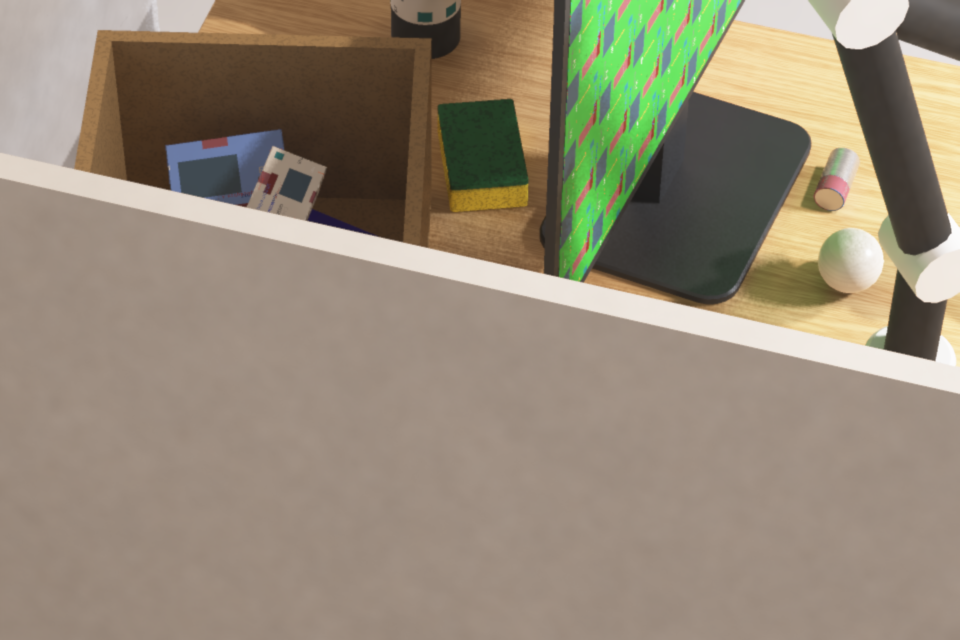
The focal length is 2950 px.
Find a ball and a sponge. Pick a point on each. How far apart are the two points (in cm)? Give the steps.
Ball: pixel (850, 260), depth ≈ 231.1 cm
Sponge: pixel (482, 155), depth ≈ 240.4 cm
Gap in the image plane ≈ 30.1 cm
Depth gap = 240.4 − 231.1 = 9.3 cm
Distance = √(gap in the image plane² + depth gap²) = √(30.1² + 9.3²) = 31.5 cm
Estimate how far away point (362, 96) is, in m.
2.324
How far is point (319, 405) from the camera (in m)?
1.855
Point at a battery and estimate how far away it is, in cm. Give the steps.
Location: (836, 179)
Edge pixels: (825, 209), (848, 149)
Size in the image = √((848 − 825)² + (209 − 149)²) = 64 px
Physical size ≈ 5.5 cm
Distance from the camera = focal length × physical size / size in the image = 2950 × 5.5 / 64 = 253.5 cm
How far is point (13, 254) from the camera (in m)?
1.835
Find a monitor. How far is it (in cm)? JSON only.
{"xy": [662, 140], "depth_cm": 229.9}
